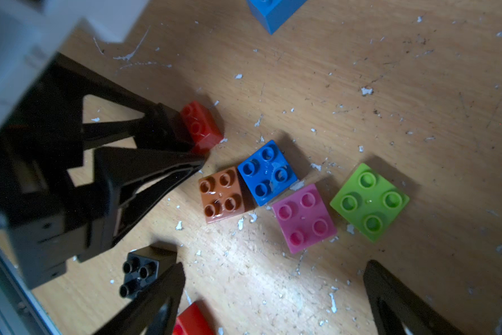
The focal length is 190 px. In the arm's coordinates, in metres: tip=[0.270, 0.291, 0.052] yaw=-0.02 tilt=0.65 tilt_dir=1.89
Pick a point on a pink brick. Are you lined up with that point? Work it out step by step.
Pink brick: at (302, 216)
Going straight down, the gripper lands at: (285, 248)
Offset right in the image ≈ 0.015 m
Offset up in the image ≈ 0.023 m
Image right, in the arm's axes = (cos(yaw), sin(yaw)) = (cos(-0.02), sin(-0.02)) = (1.000, -0.020)
Image up, in the arm's axes = (-sin(yaw), cos(yaw)) = (0.020, 1.000)
Move = offset right * image right + offset up * image up = 0.015 * (1.000, -0.020) + 0.023 * (0.020, 1.000) = (0.015, 0.023) m
Target = tip + move = (0.270, 0.291) + (0.015, 0.023) = (0.285, 0.314) m
Distance to move = sqrt(0.015^2 + 0.023^2) = 0.027 m
Lined up (within 0.02 m)? 0.027 >= 0.02, so no
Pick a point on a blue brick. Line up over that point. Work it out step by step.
Blue brick: at (268, 176)
Going straight down, the gripper lands at: (285, 248)
Offset right in the image ≈ -0.007 m
Offset up in the image ≈ 0.048 m
Image right, in the arm's axes = (cos(yaw), sin(yaw)) = (cos(-0.02), sin(-0.02)) = (1.000, -0.020)
Image up, in the arm's axes = (-sin(yaw), cos(yaw)) = (0.020, 1.000)
Move = offset right * image right + offset up * image up = -0.007 * (1.000, -0.020) + 0.048 * (0.020, 1.000) = (-0.006, 0.048) m
Target = tip + move = (0.270, 0.291) + (-0.006, 0.048) = (0.264, 0.339) m
Distance to move = sqrt((-0.006)^2 + 0.048^2) = 0.048 m
Lined up to begin with (within 0.02 m)? 0.048 >= 0.02, so no
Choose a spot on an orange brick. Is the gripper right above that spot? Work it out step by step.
Orange brick: at (220, 187)
Going straight down, the gripper lands at: (285, 248)
Offset right in the image ≈ -0.044 m
Offset up in the image ≈ 0.040 m
Image right, in the arm's axes = (cos(yaw), sin(yaw)) = (cos(-0.02), sin(-0.02)) = (1.000, -0.020)
Image up, in the arm's axes = (-sin(yaw), cos(yaw)) = (0.020, 1.000)
Move = offset right * image right + offset up * image up = -0.044 * (1.000, -0.020) + 0.040 * (0.020, 1.000) = (-0.043, 0.041) m
Target = tip + move = (0.270, 0.291) + (-0.043, 0.041) = (0.227, 0.332) m
Distance to move = sqrt((-0.043)^2 + 0.041^2) = 0.059 m
Lined up (within 0.02 m)? 0.059 >= 0.02, so no
